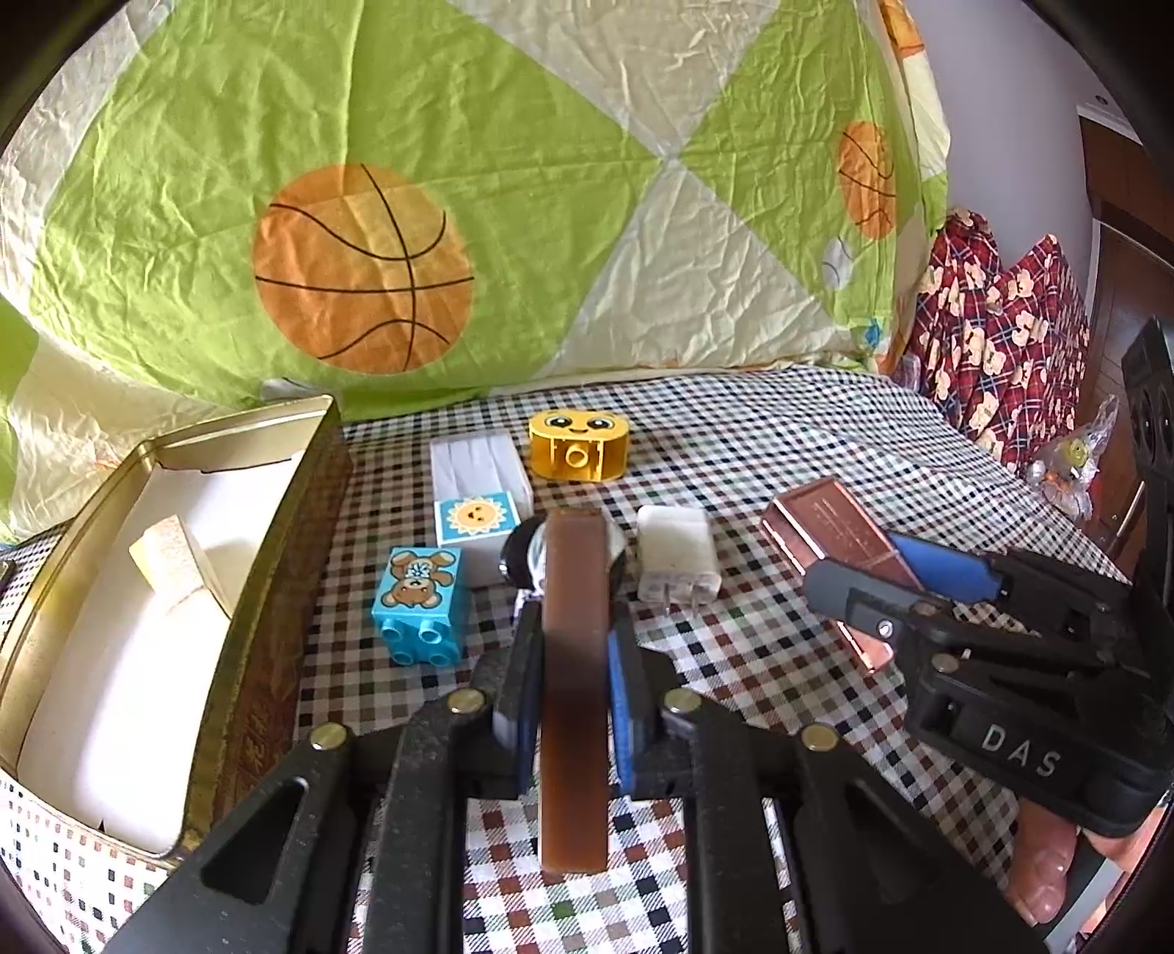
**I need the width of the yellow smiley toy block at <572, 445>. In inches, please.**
Looks like 2.3 inches.

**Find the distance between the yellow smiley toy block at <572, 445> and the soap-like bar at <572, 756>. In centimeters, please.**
Estimated: 19.9 centimeters.

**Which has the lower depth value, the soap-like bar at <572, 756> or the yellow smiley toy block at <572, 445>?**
The soap-like bar is closer to the camera.

